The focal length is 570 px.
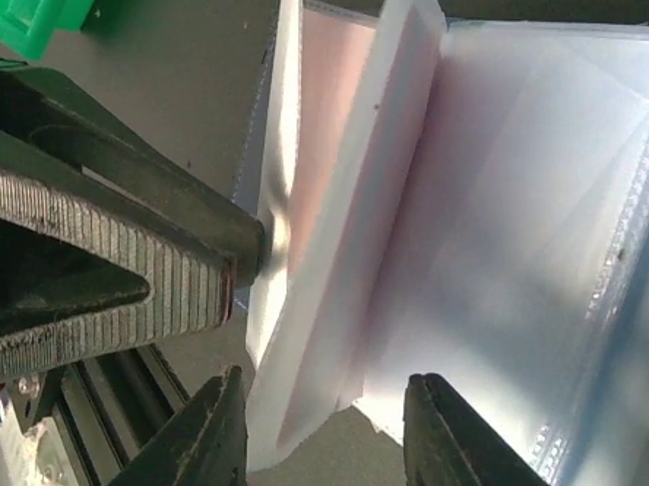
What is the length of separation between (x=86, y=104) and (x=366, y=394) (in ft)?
0.321

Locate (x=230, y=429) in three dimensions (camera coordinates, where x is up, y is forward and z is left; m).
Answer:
(-0.028, 0.086, 0.014)

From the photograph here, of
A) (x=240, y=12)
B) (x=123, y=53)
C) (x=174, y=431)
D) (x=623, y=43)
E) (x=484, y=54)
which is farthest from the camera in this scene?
(x=123, y=53)

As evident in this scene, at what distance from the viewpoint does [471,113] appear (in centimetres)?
11.7

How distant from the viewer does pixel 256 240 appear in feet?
0.431

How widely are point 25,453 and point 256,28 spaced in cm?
28.1

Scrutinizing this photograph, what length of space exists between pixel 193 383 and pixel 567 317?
16.0cm

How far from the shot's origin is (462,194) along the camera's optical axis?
116mm

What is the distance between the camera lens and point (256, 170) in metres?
0.202

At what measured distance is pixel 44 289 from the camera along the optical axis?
125 mm

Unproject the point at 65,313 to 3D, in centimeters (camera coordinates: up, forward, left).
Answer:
(-1.4, 11.5, 5.2)

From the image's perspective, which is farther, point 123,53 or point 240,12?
point 123,53

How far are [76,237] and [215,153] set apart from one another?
12.3 centimetres

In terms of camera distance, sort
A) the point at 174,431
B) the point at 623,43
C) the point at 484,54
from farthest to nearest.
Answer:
the point at 484,54, the point at 623,43, the point at 174,431

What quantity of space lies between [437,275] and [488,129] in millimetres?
31

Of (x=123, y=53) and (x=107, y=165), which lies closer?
(x=107, y=165)

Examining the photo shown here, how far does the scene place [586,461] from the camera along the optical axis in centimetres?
9.9

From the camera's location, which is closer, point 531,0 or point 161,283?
point 161,283

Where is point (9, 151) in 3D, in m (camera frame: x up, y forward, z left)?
(0.017, 0.105, 0.059)

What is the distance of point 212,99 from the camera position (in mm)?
226

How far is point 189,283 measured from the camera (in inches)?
4.33

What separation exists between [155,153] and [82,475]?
21.8cm

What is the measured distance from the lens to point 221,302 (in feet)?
0.369
